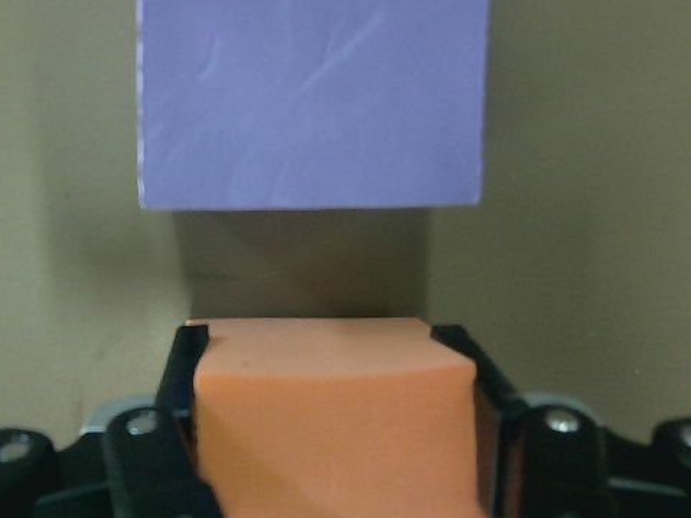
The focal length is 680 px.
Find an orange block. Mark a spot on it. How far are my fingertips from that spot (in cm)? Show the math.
Where the fingertips would meet: pixel (324, 360), depth ~ 15.9 cm
Orange block: pixel (336, 430), depth ~ 12.2 cm
Forward = object depth - fingertip depth = 12.2 - 15.9 = -3.7 cm
Right of the fingertips ~ 0.0 cm
Down from the fingertips ~ 0.4 cm
Distance = sqrt(forward**2 + right**2 + down**2) = sqrt((-3.7)**2 + 0.0**2 + 0.4**2) = 3.7 cm
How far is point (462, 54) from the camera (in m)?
0.119
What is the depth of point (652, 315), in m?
0.193
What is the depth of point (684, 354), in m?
0.195
